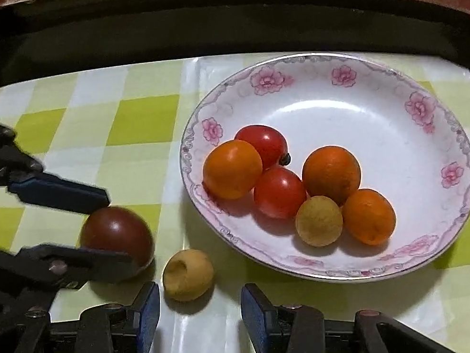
Which object, the white plate seen at 412,150 or the tangerine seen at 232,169, has the smaller real-world dimensions?

the tangerine

To get to the tangerine, must the white plate seen at 412,150 move right or left in the picture?

left

Someone wants to drag the small red cherry tomato seen at 279,193 to the white plate seen at 412,150. Do they drag it right or left in the picture?

right

Considering only width, is the small red cherry tomato seen at 279,193 too wide to pass between fingers opened to 7 cm? Reply YES or NO.

NO

